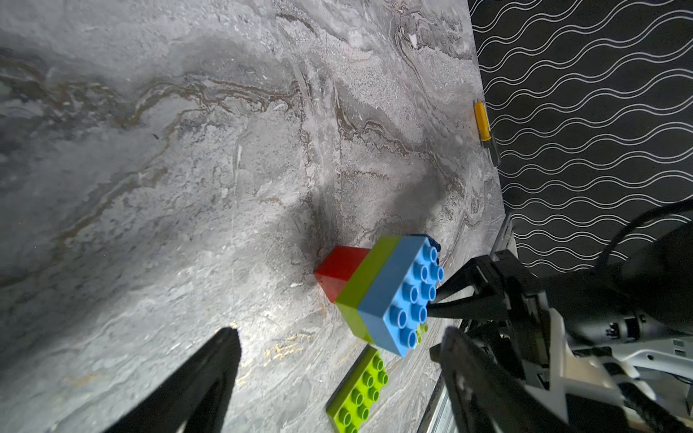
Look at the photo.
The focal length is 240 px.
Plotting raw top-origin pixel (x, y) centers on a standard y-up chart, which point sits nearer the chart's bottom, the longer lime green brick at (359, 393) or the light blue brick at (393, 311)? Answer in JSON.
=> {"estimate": "the light blue brick"}
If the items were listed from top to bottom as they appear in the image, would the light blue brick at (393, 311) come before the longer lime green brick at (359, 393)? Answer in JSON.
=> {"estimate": "yes"}
